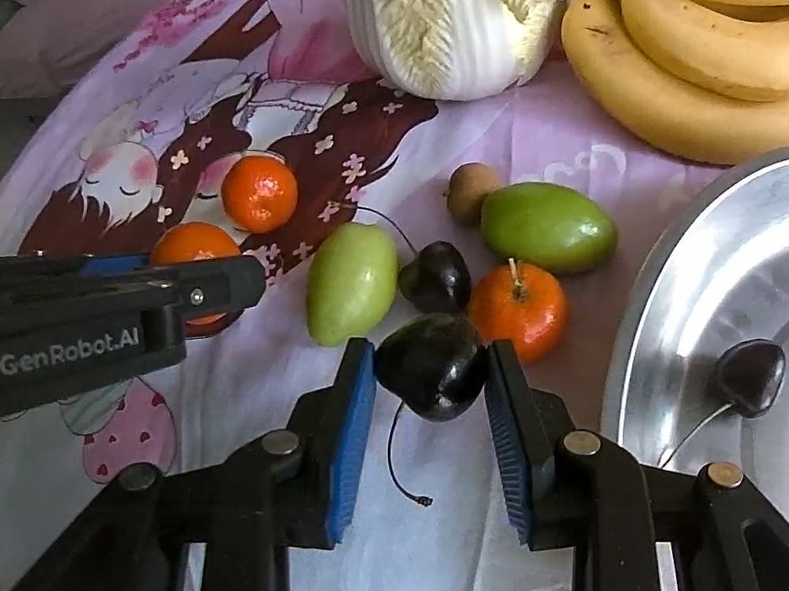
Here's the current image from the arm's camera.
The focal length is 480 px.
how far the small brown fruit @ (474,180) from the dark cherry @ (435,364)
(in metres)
Around 0.112 metres, point to point.
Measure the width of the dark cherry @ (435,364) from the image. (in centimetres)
Around 2.6 centimetres across.
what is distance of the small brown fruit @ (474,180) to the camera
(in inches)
Estimated at 8.3 inches.
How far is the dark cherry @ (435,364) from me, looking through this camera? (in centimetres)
The dark cherry @ (435,364) sits about 11.4 centimetres away.
